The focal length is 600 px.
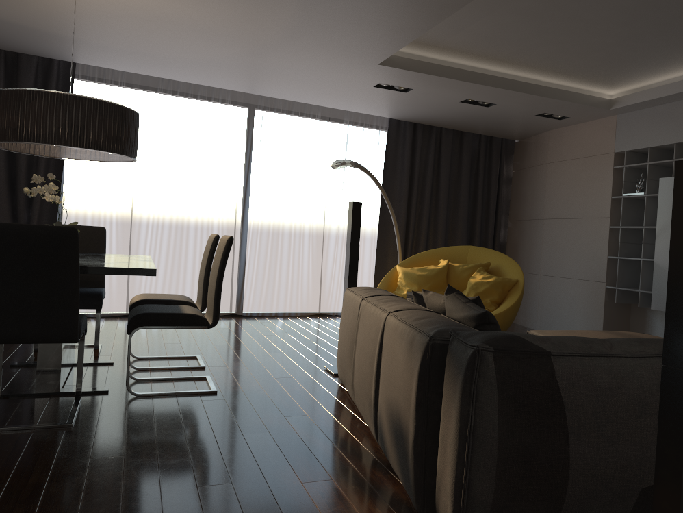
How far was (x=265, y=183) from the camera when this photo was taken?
732 cm

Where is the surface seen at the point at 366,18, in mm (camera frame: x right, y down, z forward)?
(173, -1624, 4092)

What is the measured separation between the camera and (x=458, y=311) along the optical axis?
2.60 metres

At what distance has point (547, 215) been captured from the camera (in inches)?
283

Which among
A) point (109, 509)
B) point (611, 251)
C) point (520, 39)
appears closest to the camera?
point (109, 509)

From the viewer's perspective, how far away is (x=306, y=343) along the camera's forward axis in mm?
5676

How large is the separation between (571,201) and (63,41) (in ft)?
17.5

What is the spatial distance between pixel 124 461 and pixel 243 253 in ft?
15.2

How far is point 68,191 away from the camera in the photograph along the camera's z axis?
6483 millimetres

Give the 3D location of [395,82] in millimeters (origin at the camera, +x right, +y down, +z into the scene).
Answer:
(517, -1648, 5665)

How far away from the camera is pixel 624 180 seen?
599 centimetres

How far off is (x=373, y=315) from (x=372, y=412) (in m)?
0.49

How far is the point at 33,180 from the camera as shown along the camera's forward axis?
3664 mm

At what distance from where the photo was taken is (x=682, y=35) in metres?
4.26

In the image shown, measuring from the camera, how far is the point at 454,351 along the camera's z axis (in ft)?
6.52

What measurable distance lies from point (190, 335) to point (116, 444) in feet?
9.90

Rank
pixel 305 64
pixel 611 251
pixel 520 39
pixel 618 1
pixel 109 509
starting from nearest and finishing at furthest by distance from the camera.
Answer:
pixel 109 509
pixel 618 1
pixel 520 39
pixel 305 64
pixel 611 251

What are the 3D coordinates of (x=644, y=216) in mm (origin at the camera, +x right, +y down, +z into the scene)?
(3011, -402, 5702)

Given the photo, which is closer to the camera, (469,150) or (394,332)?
(394,332)

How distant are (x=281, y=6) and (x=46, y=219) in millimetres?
3627

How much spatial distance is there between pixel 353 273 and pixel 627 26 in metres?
2.73

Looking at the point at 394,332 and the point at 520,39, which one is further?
the point at 520,39

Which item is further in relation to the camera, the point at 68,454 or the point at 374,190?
the point at 374,190
